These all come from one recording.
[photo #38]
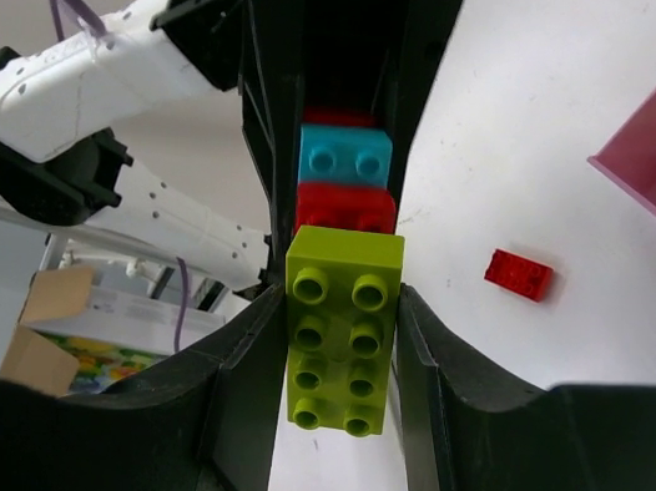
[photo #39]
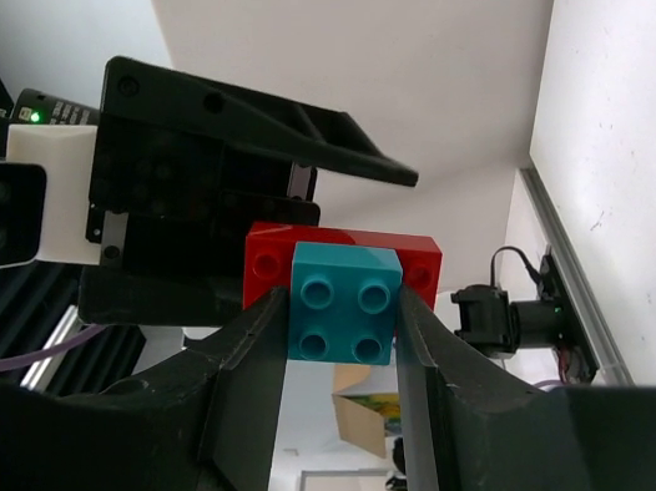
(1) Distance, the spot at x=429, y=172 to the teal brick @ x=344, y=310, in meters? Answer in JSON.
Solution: {"estimate_m": 0.716}
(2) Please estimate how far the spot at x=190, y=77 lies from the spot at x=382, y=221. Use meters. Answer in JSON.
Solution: {"estimate_m": 0.730}
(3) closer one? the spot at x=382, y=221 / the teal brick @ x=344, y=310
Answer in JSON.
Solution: {"estimate": "teal brick @ x=344, y=310"}
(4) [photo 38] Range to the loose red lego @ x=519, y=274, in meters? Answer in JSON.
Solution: {"estimate_m": 0.418}
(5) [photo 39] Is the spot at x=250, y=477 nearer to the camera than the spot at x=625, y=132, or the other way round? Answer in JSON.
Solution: {"estimate": "spot at x=250, y=477"}
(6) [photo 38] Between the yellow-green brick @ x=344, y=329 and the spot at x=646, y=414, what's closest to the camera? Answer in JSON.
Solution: {"estimate": "spot at x=646, y=414"}
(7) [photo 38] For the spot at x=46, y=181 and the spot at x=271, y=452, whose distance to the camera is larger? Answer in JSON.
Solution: {"estimate": "spot at x=46, y=181"}
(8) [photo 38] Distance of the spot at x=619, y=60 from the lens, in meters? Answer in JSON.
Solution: {"estimate_m": 0.415}
